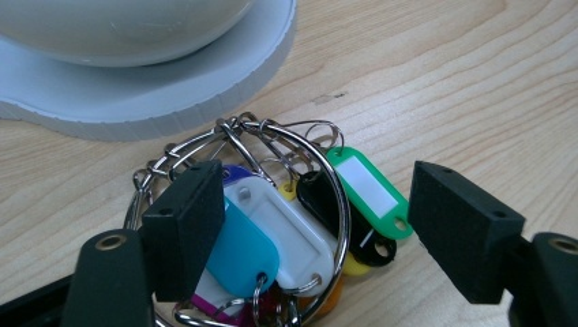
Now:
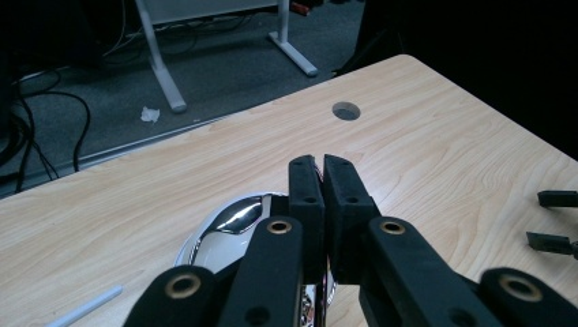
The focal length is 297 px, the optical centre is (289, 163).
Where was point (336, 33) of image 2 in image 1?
out of view
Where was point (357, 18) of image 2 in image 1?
out of view
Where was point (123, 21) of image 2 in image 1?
out of view
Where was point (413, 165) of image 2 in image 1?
out of view
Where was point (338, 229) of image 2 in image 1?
on the gripper
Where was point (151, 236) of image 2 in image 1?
out of view
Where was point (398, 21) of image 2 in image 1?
out of view
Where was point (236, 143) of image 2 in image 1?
out of view
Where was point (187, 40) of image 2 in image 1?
out of view
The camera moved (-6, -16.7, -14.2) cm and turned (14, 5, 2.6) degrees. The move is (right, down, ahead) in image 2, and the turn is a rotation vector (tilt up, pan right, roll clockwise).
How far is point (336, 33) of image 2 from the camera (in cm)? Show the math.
In image 1: out of view, so can't triangulate
Estimated depth ≈ 210.2 cm
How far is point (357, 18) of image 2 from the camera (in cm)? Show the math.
In image 1: out of view, so can't triangulate
Estimated depth ≈ 228.6 cm
